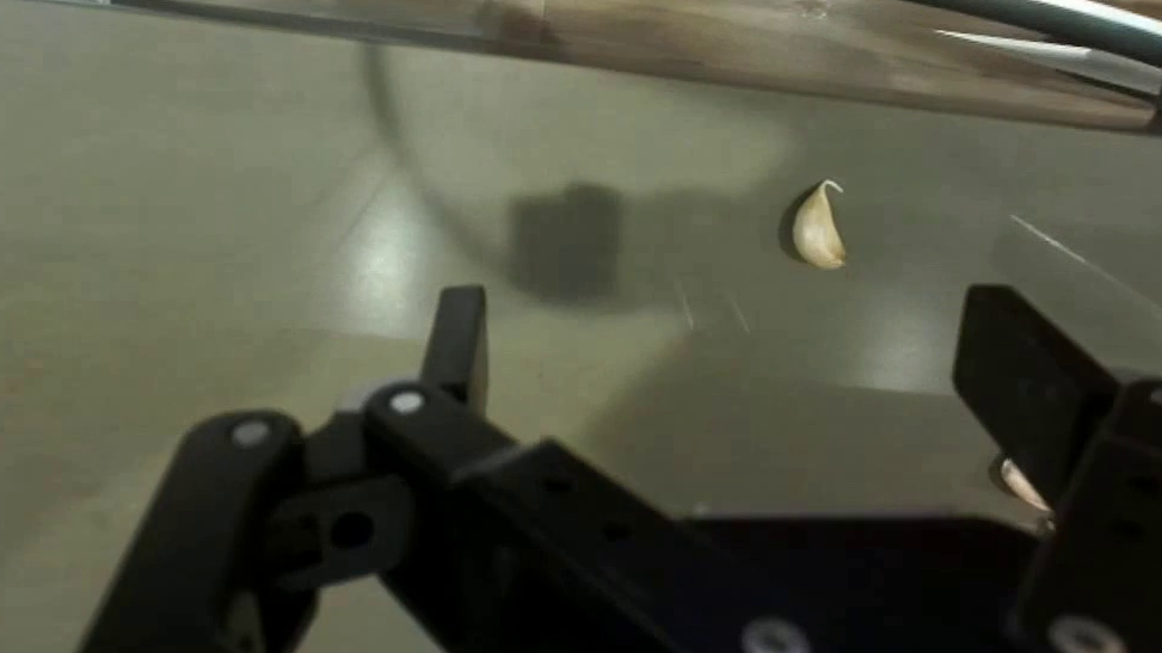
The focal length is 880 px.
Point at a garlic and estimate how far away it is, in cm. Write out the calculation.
Location: (816, 238)
Edges: (816, 188), (819, 268)
Apparent size = √((819 − 816)² + (268 − 188)²) = 80 px
True size ≈ 2.5 cm
Distance from the camera = focal length × true size ÷ apparent size = 880 × 2.5 ÷ 80 = 27.5 cm
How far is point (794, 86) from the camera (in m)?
0.260
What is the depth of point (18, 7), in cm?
24.8
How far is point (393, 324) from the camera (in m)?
0.279
